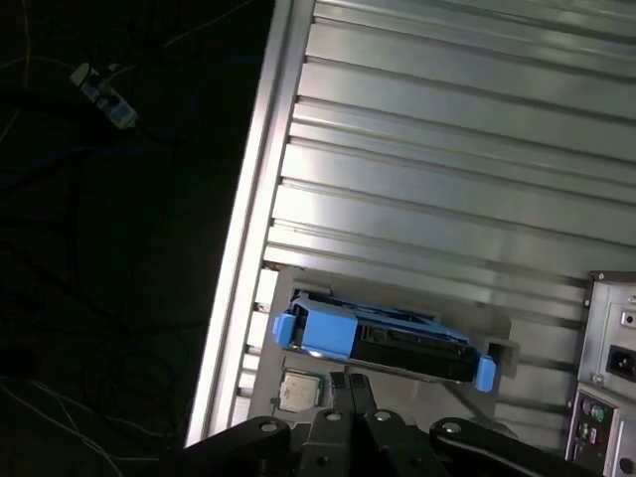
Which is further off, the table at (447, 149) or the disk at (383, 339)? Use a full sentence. Given the table at (447, 149) and the disk at (383, 339), the farther one from the lens is the table.
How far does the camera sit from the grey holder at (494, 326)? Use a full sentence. The distance from the camera to the grey holder at (494, 326) is 0.360 meters.
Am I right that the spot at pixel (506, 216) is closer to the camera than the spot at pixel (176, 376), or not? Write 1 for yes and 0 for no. 1
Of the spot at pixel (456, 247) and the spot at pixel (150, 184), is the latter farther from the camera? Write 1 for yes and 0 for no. 1
